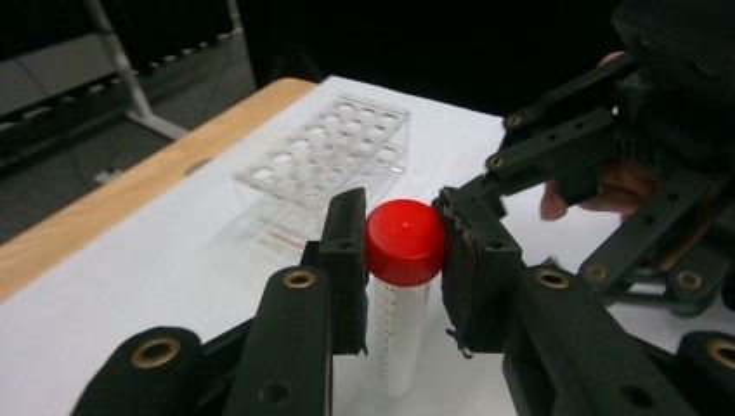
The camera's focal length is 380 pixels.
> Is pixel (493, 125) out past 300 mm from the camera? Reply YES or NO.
YES
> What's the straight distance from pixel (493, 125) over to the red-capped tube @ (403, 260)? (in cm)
around 42.0 cm
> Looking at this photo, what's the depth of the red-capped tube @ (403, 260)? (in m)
around 0.093 m
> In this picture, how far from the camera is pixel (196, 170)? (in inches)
around 16.3 in
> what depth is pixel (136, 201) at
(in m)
around 0.409 m
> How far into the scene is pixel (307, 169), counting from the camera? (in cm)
around 30.2 cm
